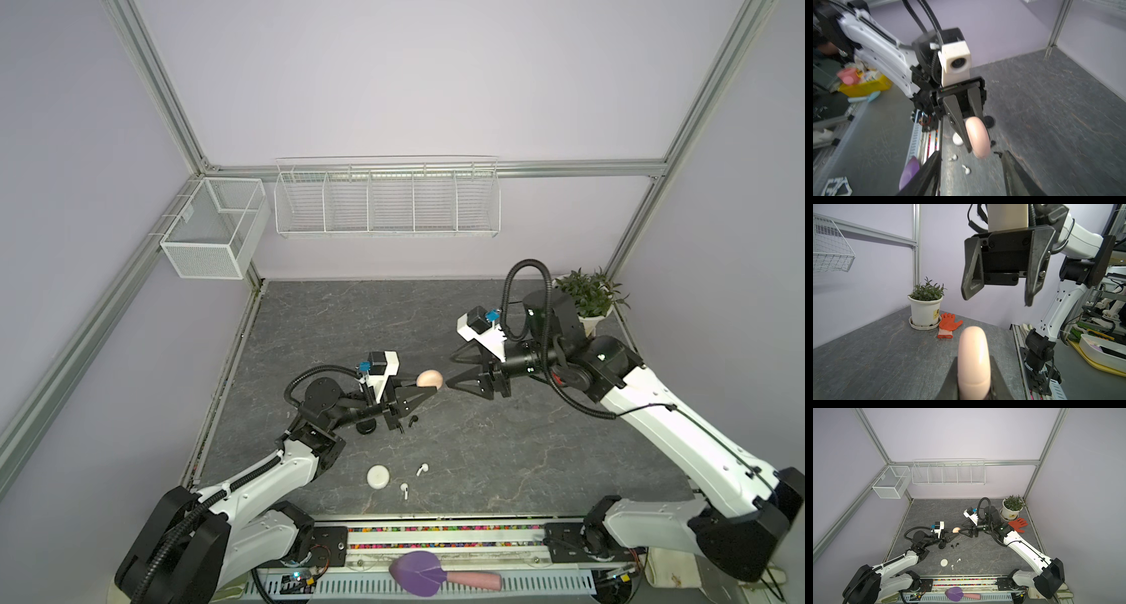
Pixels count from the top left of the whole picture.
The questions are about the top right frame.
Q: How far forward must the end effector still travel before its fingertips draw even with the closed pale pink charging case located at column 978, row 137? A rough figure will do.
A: In the pointing direction, the distance still to close between the jaws and the closed pale pink charging case located at column 978, row 137 is 0.03 metres.
